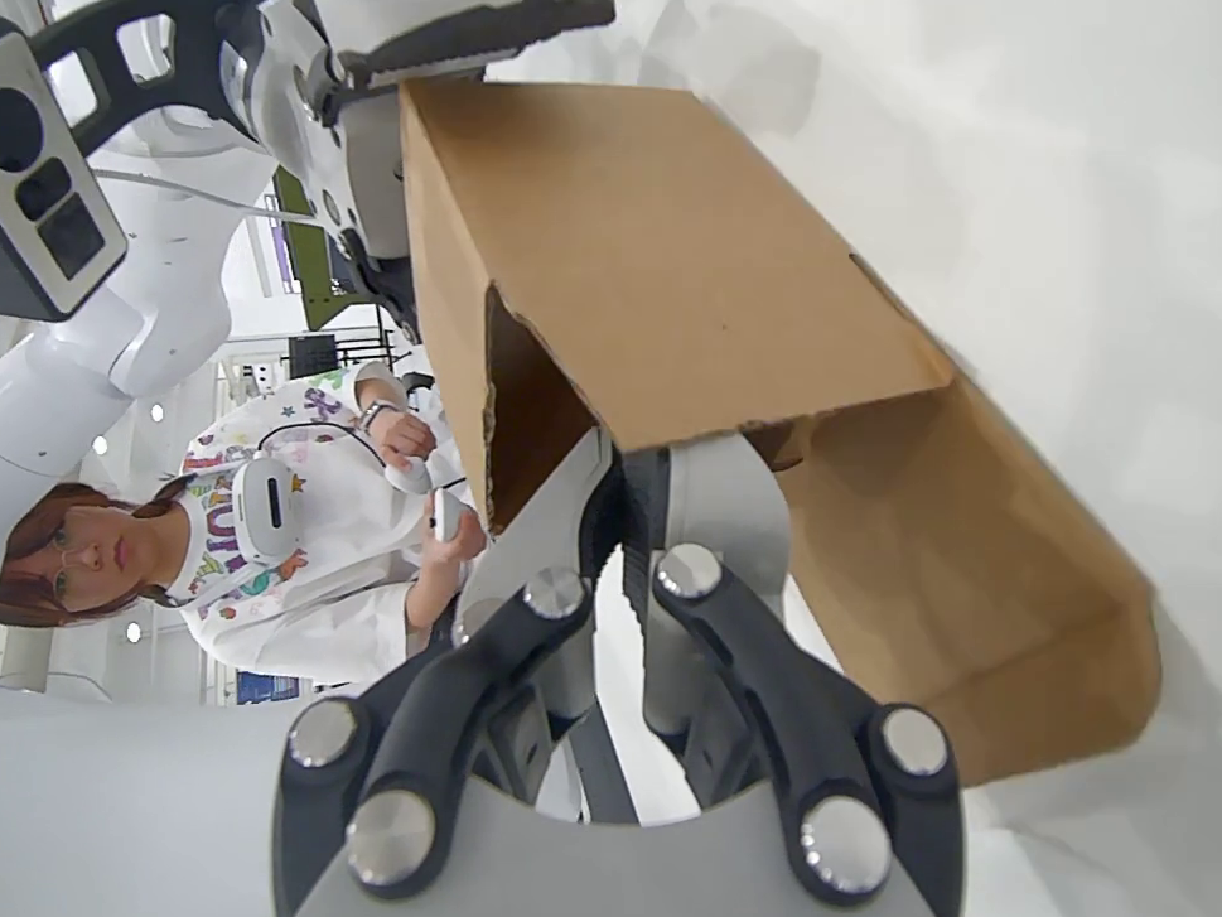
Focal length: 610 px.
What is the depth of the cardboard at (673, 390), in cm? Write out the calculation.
Actual size ≈ 18.8 cm
Opposite edges: (404, 94), (1021, 773)
Apparent size = √((1021 - 404)² + (773 - 94)²) = 917 px
Depth = focal length × actual size / apparent size = 610 × 18.8 / 917 = 12.5 cm
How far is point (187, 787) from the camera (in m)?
0.38
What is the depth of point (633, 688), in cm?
33.4
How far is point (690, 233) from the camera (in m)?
0.12
